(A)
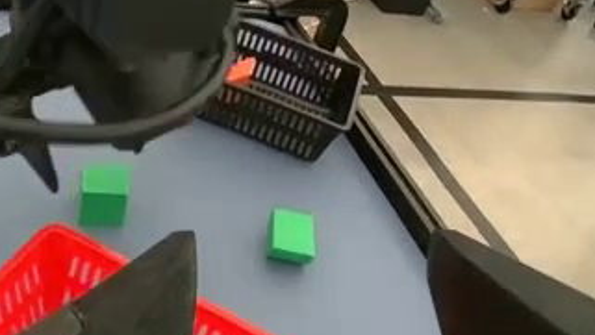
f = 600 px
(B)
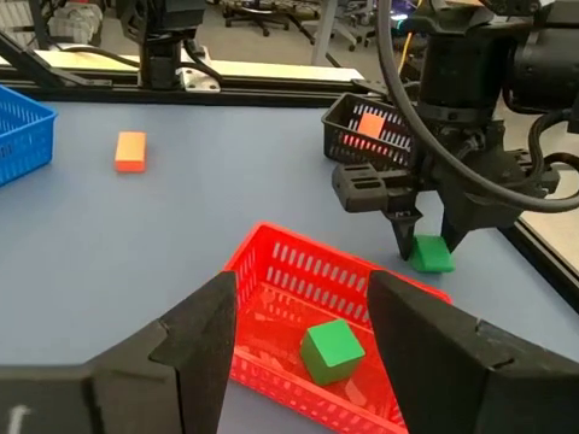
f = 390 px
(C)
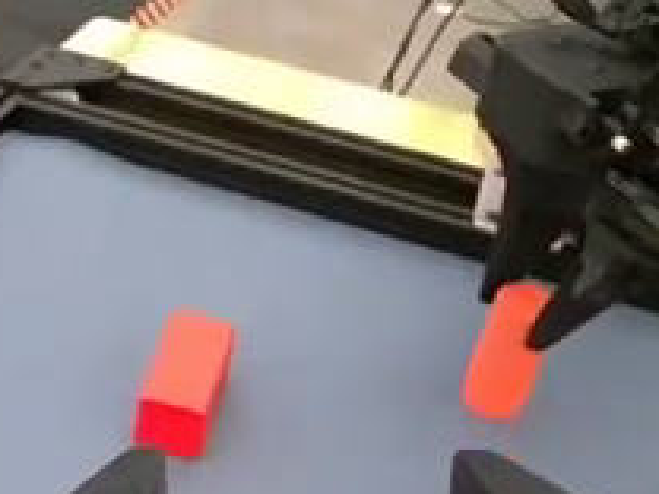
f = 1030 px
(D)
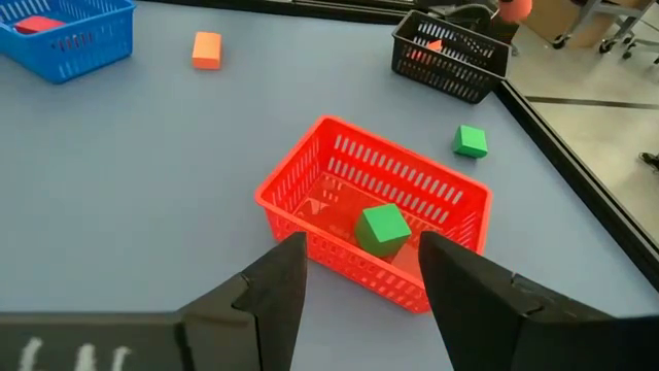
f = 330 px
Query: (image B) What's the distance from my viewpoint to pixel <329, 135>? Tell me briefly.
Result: Depth: 47.7 cm.
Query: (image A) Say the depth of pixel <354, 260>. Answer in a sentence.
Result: I'd estimate 43.5 cm.
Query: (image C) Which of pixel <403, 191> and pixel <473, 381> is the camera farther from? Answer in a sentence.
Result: My answer is pixel <403, 191>.
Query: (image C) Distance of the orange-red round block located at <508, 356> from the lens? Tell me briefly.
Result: Looks like 46.2 cm.
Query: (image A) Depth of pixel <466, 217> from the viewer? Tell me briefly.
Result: 188.8 cm.
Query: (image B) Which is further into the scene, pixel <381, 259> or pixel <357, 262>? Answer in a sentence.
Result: That's pixel <381, 259>.
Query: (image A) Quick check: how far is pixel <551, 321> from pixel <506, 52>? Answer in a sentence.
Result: It comes to 315.6 cm.
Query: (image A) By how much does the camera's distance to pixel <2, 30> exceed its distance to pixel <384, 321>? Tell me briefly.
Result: Roughly 9.7 cm.
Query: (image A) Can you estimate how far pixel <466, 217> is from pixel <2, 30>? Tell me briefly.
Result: Roughly 161.1 cm.
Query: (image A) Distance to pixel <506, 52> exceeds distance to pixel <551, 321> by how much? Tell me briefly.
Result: Estimated 293.7 cm.
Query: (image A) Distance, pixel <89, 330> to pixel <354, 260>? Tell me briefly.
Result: Close to 37.8 cm.
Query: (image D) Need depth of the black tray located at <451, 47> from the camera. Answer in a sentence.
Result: It's 49.8 cm away.
